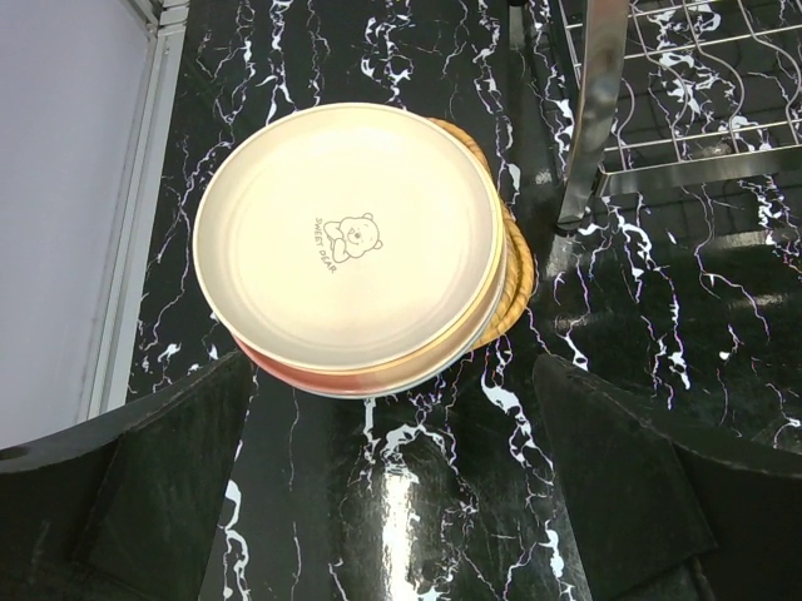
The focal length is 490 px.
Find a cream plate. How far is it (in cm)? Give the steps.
Location: (345, 238)
Edge pixels: (241, 339), (448, 133)
Apparent size = √((448 − 241)² + (339 − 133)²) = 292 px
Real size ≈ 19.4 cm
Depth = focal length × real size ÷ apparent size = 490 × 19.4 ÷ 292 = 32.6 cm
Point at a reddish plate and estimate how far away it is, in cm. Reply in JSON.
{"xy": [301, 373], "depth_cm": 30.5}
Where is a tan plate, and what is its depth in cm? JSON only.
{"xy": [518, 268], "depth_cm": 36.3}
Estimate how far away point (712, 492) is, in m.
0.07
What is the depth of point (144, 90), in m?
0.56
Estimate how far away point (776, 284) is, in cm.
34.9
